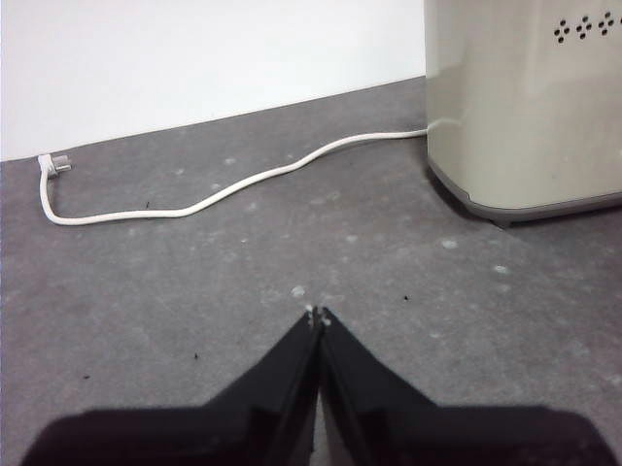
Prompt: What's the depth of the toaster seen at (525, 108) in this frame, in m? A rough figure will do. Number only.
Response: 0.29

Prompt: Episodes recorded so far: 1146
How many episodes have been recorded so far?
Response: 1146 episodes

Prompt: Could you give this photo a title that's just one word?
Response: Unplugged

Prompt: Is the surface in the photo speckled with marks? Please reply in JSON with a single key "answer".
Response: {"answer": "yes"}

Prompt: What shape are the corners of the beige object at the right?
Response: Smoothly rounded

